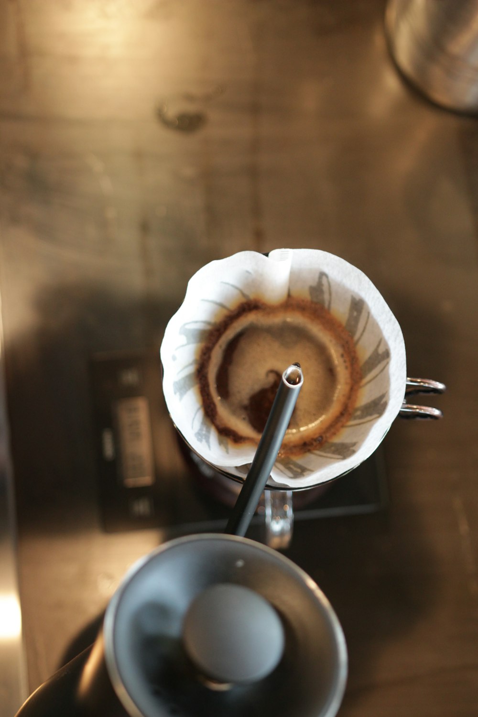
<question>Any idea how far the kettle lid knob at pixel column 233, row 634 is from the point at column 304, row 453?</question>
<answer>14.6 centimetres.</answer>
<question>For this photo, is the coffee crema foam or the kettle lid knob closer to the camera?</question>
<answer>The kettle lid knob.</answer>
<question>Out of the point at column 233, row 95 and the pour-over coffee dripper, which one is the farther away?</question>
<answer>The point at column 233, row 95.</answer>
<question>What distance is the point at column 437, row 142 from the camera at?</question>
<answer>56.2 centimetres.</answer>
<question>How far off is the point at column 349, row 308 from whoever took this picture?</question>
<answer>44.7 centimetres.</answer>
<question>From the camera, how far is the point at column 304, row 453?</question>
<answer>44.2 centimetres.</answer>
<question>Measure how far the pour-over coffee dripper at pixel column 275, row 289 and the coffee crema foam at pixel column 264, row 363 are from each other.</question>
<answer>4.0 centimetres.</answer>
